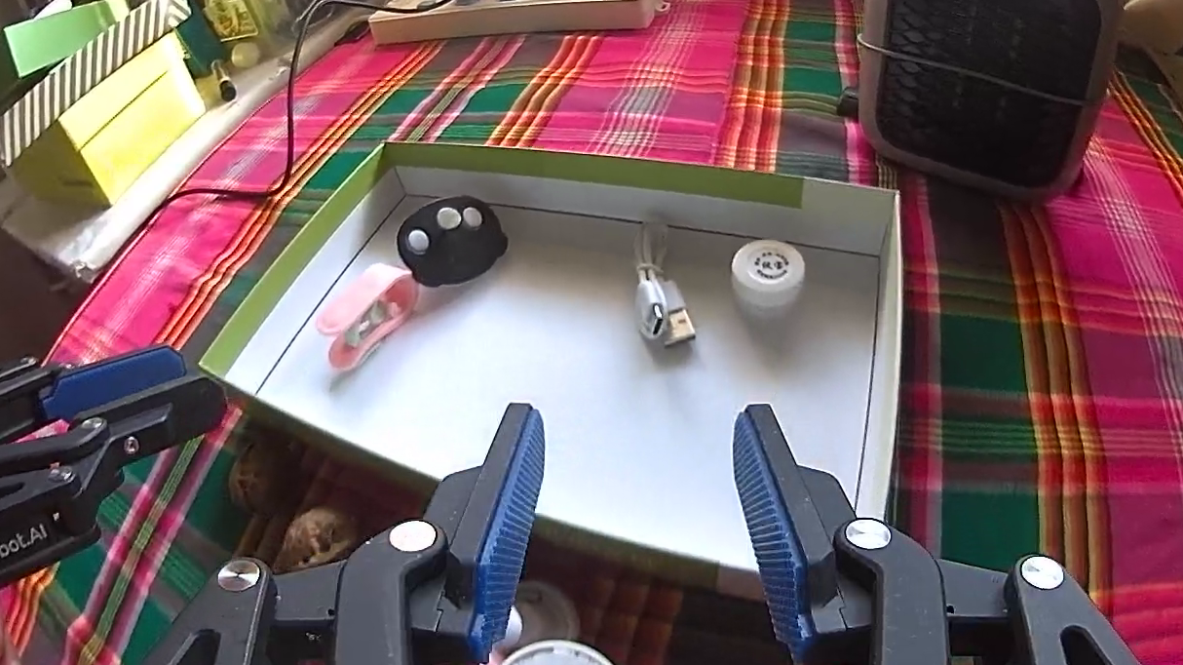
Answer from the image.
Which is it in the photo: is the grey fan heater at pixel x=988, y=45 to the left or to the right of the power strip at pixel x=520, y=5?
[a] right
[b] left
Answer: [a] right
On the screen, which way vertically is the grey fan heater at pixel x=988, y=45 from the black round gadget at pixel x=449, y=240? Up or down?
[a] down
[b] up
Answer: [b] up
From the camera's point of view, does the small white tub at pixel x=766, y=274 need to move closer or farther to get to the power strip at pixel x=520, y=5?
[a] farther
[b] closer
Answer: [a] farther
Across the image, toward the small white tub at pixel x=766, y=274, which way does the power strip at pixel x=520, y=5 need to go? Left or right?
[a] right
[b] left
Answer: [a] right
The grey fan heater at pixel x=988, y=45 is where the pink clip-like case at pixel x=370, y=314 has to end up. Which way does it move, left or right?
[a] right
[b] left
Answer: [a] right
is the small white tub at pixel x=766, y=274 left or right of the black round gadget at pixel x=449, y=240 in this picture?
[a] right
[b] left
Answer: [a] right
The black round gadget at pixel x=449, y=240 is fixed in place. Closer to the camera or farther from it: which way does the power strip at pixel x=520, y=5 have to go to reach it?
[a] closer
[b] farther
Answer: [a] closer
